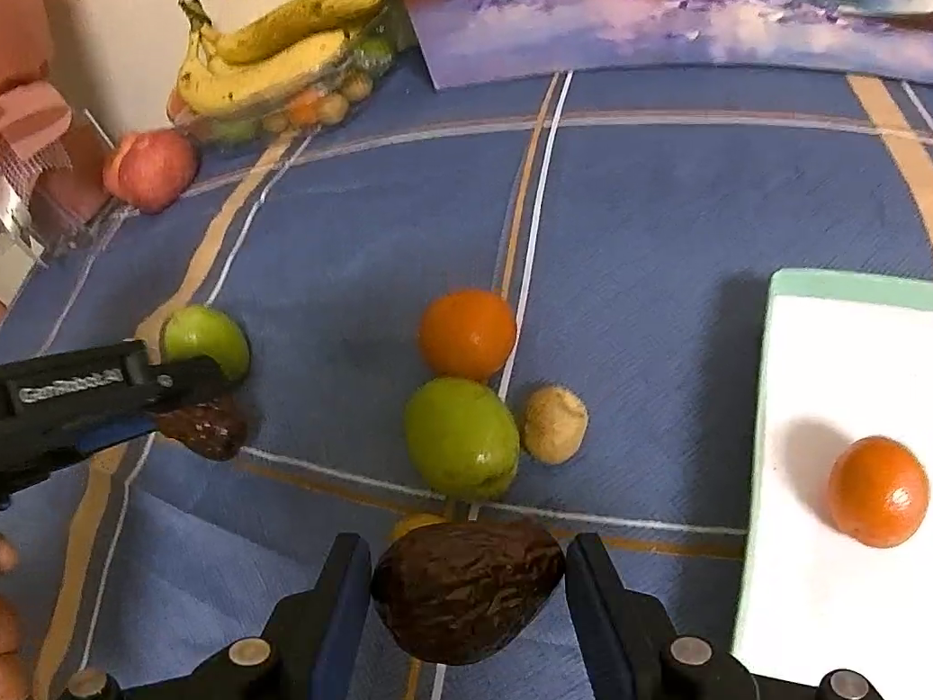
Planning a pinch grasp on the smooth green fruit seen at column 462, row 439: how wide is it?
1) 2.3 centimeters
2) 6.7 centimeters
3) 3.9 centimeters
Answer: 3
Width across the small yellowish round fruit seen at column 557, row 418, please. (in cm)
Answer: 2.2 centimeters
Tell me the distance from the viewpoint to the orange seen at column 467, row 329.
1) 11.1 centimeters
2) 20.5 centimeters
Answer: 2
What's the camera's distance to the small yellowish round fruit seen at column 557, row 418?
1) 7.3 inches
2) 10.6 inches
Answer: 1
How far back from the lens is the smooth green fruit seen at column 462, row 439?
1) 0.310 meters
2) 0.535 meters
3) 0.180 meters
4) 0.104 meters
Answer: 3
